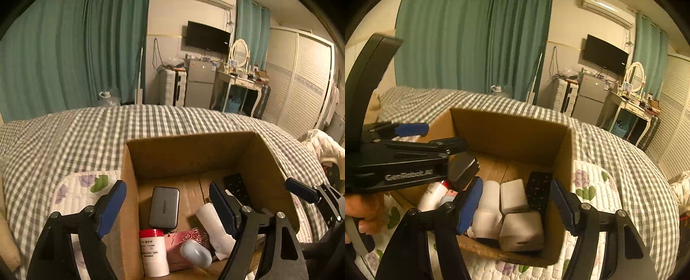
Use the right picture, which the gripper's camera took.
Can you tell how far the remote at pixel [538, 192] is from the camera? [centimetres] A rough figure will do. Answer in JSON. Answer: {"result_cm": 21}
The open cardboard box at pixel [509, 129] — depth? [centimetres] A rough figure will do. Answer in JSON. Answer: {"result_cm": 22}
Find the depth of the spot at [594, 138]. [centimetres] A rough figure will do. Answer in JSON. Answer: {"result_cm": 36}
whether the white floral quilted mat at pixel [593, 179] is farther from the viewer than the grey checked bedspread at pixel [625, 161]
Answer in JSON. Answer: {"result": false}
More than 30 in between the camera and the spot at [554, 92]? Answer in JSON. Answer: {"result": true}
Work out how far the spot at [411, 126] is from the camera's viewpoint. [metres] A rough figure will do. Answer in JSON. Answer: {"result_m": 0.14}
